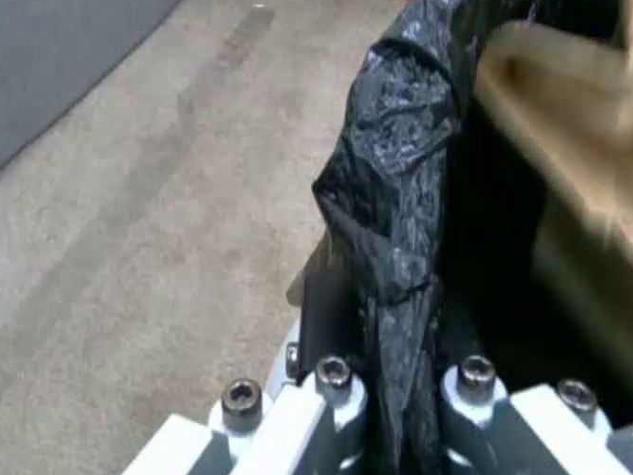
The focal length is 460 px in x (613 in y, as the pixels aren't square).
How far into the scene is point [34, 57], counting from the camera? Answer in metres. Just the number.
0.598
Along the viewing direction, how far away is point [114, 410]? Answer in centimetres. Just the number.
42.2
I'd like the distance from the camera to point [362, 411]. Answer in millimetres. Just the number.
92
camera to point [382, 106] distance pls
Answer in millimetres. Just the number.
115
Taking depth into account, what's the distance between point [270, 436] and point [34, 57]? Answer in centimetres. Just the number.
65.4
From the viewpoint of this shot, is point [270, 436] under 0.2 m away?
Yep
